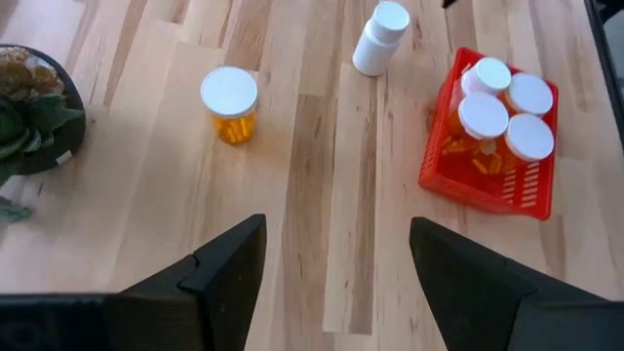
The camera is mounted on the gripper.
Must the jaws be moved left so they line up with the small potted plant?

yes

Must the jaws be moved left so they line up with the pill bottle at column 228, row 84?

yes

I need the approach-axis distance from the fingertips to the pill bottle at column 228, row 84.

16.8 centimetres

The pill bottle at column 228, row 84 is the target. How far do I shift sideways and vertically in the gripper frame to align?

left 8.0 centimetres and up 4.0 centimetres

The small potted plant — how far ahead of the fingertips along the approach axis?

12.0 centimetres

